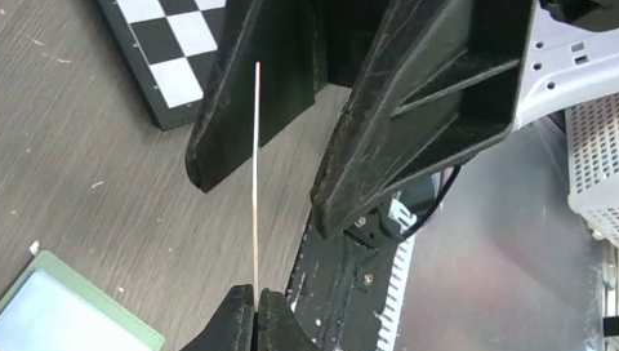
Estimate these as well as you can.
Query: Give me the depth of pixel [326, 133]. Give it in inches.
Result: About 22.1 inches
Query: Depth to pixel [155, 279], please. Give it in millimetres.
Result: About 393 millimetres
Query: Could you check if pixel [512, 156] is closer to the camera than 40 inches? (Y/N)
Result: Y
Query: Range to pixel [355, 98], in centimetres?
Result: About 14.4 centimetres
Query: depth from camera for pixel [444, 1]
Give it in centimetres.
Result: About 14.2 centimetres
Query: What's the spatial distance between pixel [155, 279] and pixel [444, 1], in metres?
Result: About 0.312 metres
